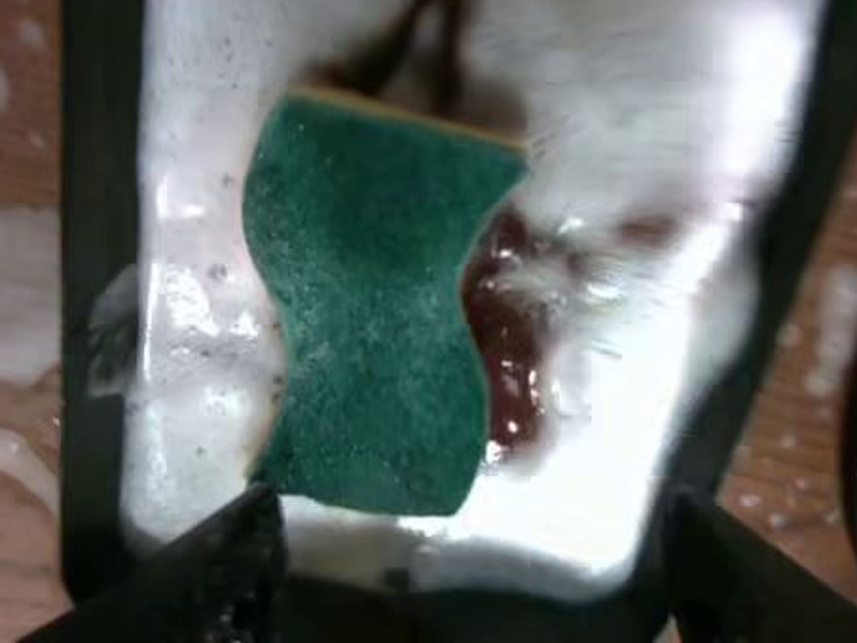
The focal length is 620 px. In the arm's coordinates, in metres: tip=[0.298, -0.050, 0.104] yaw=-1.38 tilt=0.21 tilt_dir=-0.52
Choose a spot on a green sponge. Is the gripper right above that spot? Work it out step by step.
Green sponge: pixel (368, 312)
Spot straight below the gripper: (430, 336)
Offset right in the picture ≈ -0.017 m
Offset up in the picture ≈ 0.007 m
Picture right, in the arm's axes = (cos(yaw), sin(yaw)) = (cos(-1.38), sin(-1.38)) = (0.190, -0.982)
Picture up, in the arm's axes = (-sin(yaw), cos(yaw)) = (0.982, 0.190)
Move = offset right × picture right + offset up × picture up = -0.017 × (0.190, -0.982) + 0.007 × (0.982, 0.190) = (0.004, 0.018) m
New position = tip + move = (0.298, -0.050) + (0.004, 0.018) = (0.302, -0.032) m
Distance to move = √(0.004² + 0.018²) = 0.018 m
Lined up (within 0.02 m)? 0.018 < 0.02, so yes
